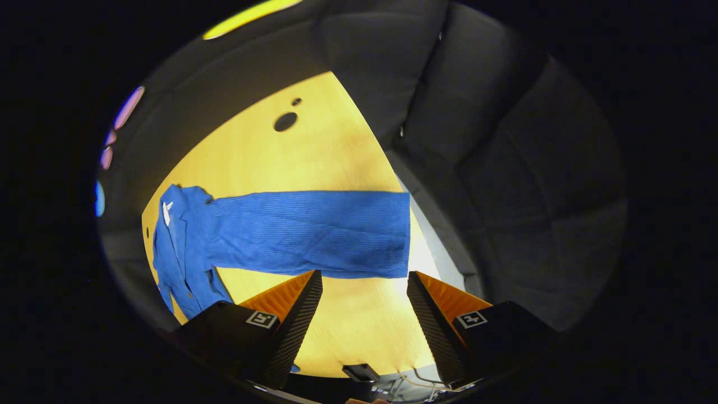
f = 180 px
> When you look at this picture and think about how far things are from the camera, which would you say is nearer, the surface at (372, 83) or the cuff at pixel (401, 234)?
the cuff at pixel (401, 234)
> How far from the camera would you say the surface at (402, 307) is?
around 0.21m
> In this picture, how far from the camera is the surface at (425, 89)?
around 0.42m
> For this image, is the surface at (209, 239) less than 0.5m away from the camera? Answer yes or no.
yes
> Checking: how far is the surface at (327, 180) from my camera right now?
around 0.25m
> distance from camera to the surface at (316, 136)?
around 0.27m
